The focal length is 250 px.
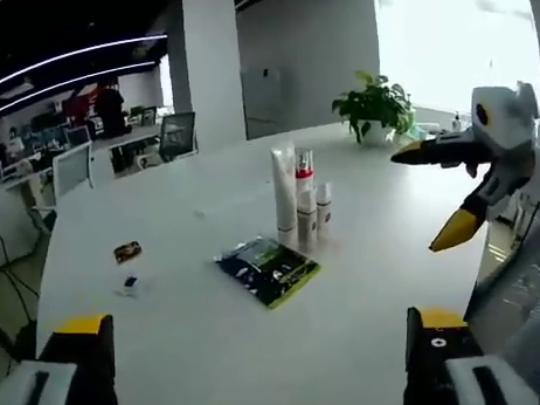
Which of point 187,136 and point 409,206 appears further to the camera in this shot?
point 187,136

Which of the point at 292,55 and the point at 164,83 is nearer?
the point at 292,55

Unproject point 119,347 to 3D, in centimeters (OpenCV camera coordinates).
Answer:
(-21.1, 20.7, 25.9)

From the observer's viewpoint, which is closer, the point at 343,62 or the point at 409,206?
the point at 409,206

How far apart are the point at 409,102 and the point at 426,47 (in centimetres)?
147.9

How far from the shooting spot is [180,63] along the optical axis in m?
2.533

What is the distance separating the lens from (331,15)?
2.269m

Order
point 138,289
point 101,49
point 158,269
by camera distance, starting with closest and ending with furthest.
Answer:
point 138,289, point 158,269, point 101,49

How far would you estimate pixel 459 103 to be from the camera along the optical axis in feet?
5.611

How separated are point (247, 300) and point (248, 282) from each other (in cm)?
3.5

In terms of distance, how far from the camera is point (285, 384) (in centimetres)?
22.4

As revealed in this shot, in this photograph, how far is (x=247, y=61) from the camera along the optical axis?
11.743 feet

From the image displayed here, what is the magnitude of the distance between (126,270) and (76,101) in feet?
15.225

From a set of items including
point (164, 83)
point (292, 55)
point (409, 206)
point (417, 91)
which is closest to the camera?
point (409, 206)

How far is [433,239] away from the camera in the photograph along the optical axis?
427 millimetres

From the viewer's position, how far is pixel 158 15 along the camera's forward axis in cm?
317.4

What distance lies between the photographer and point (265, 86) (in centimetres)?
333.2

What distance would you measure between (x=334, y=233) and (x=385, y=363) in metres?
0.292

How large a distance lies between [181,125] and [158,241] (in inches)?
75.18

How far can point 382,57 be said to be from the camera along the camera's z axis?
209.0cm

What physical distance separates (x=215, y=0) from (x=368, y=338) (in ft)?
11.275

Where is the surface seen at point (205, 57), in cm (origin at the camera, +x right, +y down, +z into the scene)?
(-76.0, -172.1, 251.8)

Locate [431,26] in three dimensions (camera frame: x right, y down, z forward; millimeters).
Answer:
(1606, -1706, 1556)
